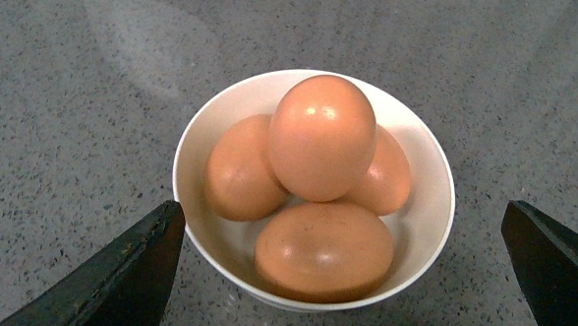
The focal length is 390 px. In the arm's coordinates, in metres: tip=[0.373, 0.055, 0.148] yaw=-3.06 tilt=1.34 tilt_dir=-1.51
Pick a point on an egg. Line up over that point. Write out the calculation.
Egg: pixel (320, 252)
Where the gripper would land: (314, 295)
Error right in the picture ≈ 0.002 m
Error up in the picture ≈ 0.013 m
Picture right, in the arm's axes = (cos(yaw), sin(yaw)) = (cos(-3.06), sin(-3.06)) = (-0.997, -0.082)
Picture up, in the arm's axes = (-sin(yaw), cos(yaw)) = (0.082, -0.997)
Move = error right * picture right + error up * picture up = 0.002 * (-0.997, -0.082) + 0.013 * (0.082, -0.997) = (-0.001, -0.013) m
Goal = tip + move = (0.373, 0.055) + (-0.001, -0.013) = (0.372, 0.042) m
Length of the move = sqrt((-0.001)^2 + (-0.013)^2) = 0.013 m
Lined up already (within 0.02 m)? 0.013 < 0.02, so yes
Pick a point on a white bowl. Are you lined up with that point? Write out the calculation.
White bowl: pixel (419, 227)
Where the gripper would land: (314, 295)
Error right in the picture ≈ 0.047 m
Error up in the picture ≈ 0.035 m
Picture right, in the arm's axes = (cos(yaw), sin(yaw)) = (cos(-3.06), sin(-3.06)) = (-0.997, -0.082)
Picture up, in the arm's axes = (-sin(yaw), cos(yaw)) = (0.082, -0.997)
Move = error right * picture right + error up * picture up = 0.047 * (-0.997, -0.082) + 0.035 * (0.082, -0.997) = (-0.044, -0.039) m
Goal = tip + move = (0.373, 0.055) + (-0.044, -0.039) = (0.329, 0.016) m
Length of the move = sqrt((-0.044)^2 + (-0.039)^2) = 0.059 m
Lined up (within 0.02 m)? 0.059 >= 0.02, so no
